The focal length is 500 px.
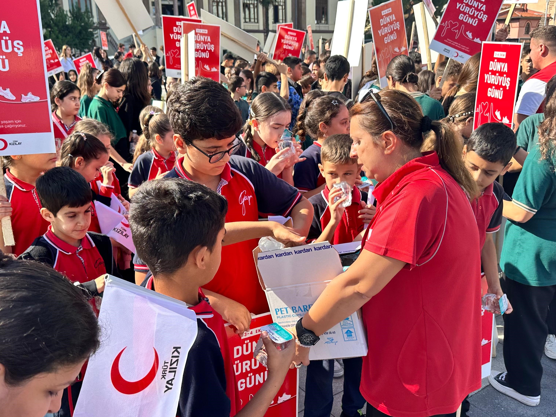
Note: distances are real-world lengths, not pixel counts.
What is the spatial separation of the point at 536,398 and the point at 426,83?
447cm

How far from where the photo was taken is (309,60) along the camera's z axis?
15.2m

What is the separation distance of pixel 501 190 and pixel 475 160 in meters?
0.51

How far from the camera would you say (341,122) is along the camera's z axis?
3.84m

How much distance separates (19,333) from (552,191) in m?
2.97

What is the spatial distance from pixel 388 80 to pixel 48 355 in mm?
5382

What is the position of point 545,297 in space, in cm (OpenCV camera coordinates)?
(171, 57, 321)

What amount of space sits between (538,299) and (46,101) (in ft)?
10.2

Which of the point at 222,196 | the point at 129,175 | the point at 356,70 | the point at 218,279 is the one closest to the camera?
the point at 222,196

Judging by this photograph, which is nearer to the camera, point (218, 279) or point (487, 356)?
point (218, 279)

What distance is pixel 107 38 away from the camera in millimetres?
32826

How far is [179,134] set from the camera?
86.0 inches

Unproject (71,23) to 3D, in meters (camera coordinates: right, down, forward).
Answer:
(-13.40, -12.04, 32.41)

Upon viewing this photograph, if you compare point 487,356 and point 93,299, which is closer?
point 93,299

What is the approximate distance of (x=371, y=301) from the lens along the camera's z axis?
2.02 meters

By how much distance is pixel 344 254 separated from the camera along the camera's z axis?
2367mm

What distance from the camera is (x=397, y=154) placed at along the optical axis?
1984mm

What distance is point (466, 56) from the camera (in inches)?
219

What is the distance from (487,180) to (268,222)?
4.72 ft

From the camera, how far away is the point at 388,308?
1937 millimetres

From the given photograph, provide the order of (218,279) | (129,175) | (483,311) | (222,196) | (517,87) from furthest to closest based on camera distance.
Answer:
(129,175), (517,87), (483,311), (218,279), (222,196)

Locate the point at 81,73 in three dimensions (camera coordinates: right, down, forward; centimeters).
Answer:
(-269, -185, 683)
